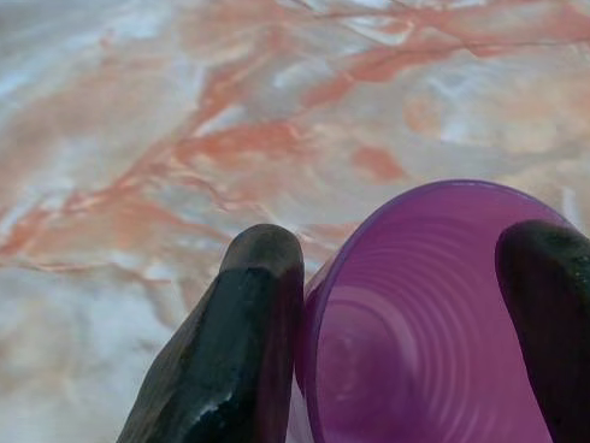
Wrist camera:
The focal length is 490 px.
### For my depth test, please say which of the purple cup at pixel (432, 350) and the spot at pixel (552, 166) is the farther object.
The spot at pixel (552, 166)

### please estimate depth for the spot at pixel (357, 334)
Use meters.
0.166 m

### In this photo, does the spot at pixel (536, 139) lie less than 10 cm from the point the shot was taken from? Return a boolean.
False

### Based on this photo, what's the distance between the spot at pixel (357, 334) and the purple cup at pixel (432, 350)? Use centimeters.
2.6 cm

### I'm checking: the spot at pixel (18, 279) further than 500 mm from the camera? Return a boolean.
False

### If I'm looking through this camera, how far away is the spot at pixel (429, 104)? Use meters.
0.267 m

